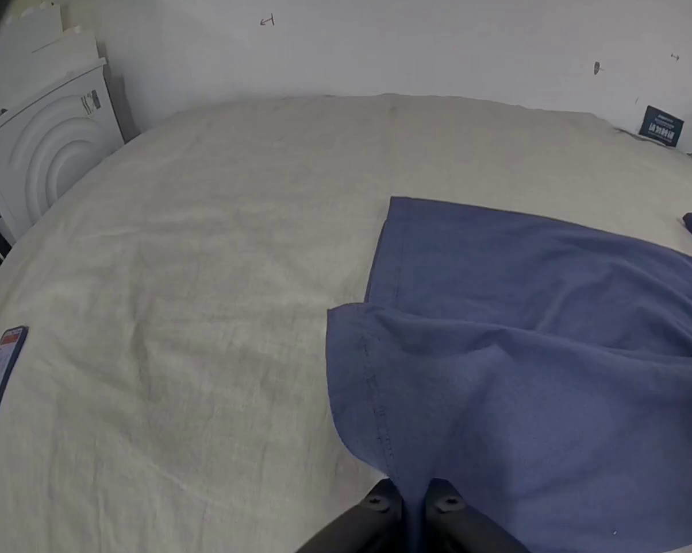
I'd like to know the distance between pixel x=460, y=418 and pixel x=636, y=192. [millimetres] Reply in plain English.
The straight-line distance between pixel x=460, y=418 and pixel x=636, y=192 is 508 mm.
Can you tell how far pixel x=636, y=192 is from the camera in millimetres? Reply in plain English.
Pixel x=636, y=192 is at a depth of 376 mm.
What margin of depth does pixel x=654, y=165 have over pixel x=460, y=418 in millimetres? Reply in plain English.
Behind pixel x=460, y=418, at a greater camera distance, sits pixel x=654, y=165, by 322 mm.
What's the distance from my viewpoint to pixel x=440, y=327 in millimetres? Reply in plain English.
In camera coordinates, pixel x=440, y=327 has a depth of 204 mm.
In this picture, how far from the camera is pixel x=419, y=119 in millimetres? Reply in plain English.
The depth of pixel x=419, y=119 is 595 mm.
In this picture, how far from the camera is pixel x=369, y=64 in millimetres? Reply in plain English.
From the viewpoint of this photo, pixel x=369, y=64 is 858 mm away.
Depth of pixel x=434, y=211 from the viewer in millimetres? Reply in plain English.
In this image, the depth of pixel x=434, y=211 is roughly 325 mm.
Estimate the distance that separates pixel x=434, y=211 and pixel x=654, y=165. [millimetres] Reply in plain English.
Measured in 3D, the distance from pixel x=434, y=211 to pixel x=654, y=165 is 628 mm.
